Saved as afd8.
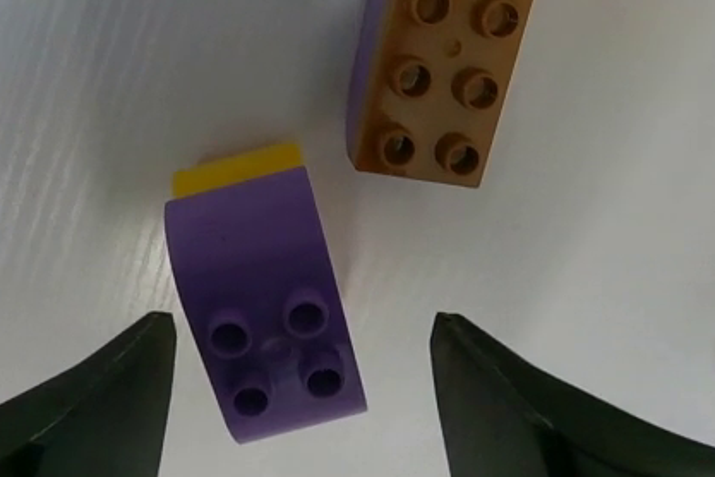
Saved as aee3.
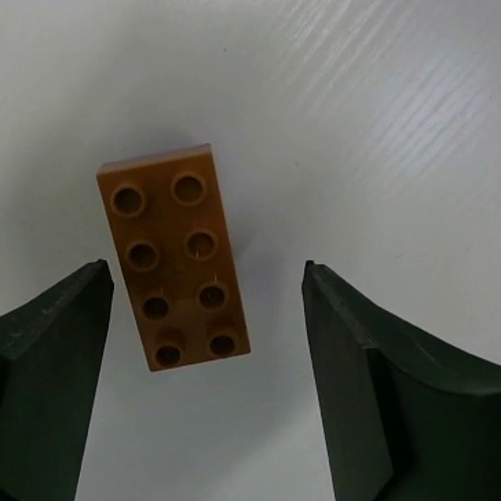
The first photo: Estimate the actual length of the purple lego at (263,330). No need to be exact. 0.05 m.
